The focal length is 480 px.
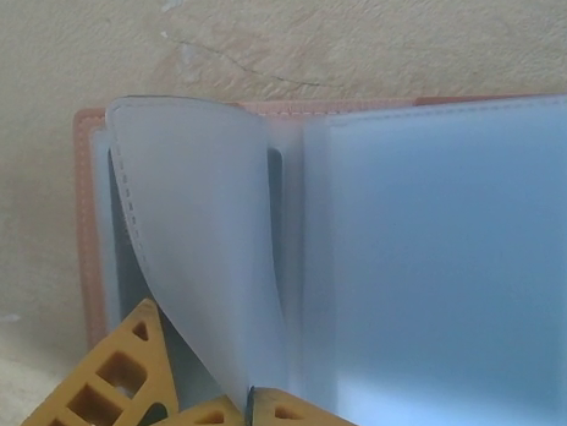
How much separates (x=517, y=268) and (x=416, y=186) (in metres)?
0.029

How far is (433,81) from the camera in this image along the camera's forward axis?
117 millimetres

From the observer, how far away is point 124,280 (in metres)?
0.150

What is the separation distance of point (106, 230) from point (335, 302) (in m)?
0.078

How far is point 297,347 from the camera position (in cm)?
13.2

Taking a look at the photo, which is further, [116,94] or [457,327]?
[116,94]

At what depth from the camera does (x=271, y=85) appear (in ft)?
0.427

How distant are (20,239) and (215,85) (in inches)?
3.72

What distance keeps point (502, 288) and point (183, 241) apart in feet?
0.238

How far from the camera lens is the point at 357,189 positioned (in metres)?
0.122

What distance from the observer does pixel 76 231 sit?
6.23 inches

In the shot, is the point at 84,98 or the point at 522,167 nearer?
the point at 522,167

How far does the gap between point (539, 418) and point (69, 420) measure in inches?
4.18

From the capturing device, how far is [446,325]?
11.7cm

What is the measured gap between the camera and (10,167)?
0.542 feet

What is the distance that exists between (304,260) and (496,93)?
60mm

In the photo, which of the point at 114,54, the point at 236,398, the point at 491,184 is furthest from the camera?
the point at 114,54

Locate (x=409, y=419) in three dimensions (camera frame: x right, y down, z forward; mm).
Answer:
(33, 53, 124)

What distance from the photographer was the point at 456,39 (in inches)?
4.52

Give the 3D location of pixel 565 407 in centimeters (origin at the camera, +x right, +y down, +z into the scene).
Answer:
(6.4, 4.4, 11.1)

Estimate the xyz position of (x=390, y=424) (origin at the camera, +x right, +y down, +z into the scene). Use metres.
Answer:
(0.028, 0.056, 0.126)

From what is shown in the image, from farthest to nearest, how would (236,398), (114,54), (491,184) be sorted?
(114,54)
(491,184)
(236,398)

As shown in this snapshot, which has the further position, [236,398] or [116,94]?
[116,94]
